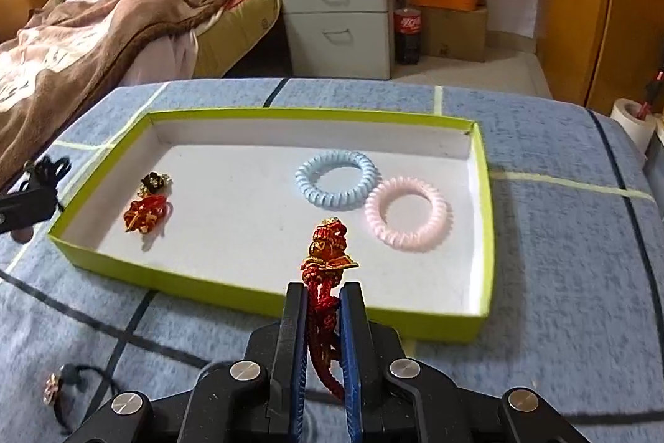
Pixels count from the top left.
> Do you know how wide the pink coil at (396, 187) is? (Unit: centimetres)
Approximately 5.1 centimetres.
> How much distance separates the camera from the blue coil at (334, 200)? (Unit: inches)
Approximately 9.5 inches.
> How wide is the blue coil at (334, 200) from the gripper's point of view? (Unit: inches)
Approximately 2.2 inches.
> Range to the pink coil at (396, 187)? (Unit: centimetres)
Approximately 24.4 centimetres.
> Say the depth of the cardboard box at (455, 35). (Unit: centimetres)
Approximately 136.6 centimetres.
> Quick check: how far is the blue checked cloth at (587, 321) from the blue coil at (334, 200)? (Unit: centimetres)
Approximately 17.0 centimetres.
